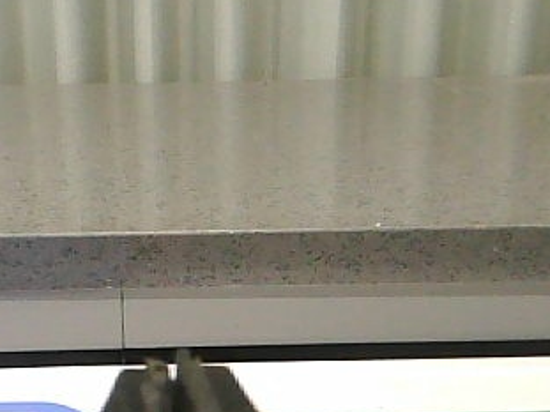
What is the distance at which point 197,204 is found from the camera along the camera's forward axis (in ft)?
2.036

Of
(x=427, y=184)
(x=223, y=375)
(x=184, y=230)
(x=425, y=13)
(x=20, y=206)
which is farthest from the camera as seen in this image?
(x=425, y=13)

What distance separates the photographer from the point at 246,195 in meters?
0.645

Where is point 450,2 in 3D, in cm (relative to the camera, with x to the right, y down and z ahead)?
(21.3, -25.0, 111.3)

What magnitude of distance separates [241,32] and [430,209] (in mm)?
529

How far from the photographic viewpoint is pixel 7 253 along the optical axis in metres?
0.553

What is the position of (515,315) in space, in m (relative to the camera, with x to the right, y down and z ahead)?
(0.163, 0.076, 0.622)

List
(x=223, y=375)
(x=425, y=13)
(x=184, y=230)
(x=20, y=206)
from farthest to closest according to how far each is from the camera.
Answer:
(x=425, y=13)
(x=20, y=206)
(x=184, y=230)
(x=223, y=375)

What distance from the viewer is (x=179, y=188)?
659mm

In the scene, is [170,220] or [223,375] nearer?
[223,375]

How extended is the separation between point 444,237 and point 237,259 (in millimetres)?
135

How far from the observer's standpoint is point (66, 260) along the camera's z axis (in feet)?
1.838

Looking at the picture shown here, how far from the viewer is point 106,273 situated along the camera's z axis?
0.567 meters

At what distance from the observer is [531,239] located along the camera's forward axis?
0.596m

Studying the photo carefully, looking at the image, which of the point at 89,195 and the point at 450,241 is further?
the point at 89,195

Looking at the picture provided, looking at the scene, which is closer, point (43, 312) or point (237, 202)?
point (43, 312)

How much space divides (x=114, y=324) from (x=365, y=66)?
25.05 inches

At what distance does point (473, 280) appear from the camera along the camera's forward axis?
600 millimetres

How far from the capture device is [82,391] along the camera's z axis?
55.0 centimetres

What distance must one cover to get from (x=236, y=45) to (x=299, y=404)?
2.050 feet

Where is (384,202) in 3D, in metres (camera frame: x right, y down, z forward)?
(0.077, -0.002, 0.629)

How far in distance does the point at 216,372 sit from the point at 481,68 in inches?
42.75

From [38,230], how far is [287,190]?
0.634ft
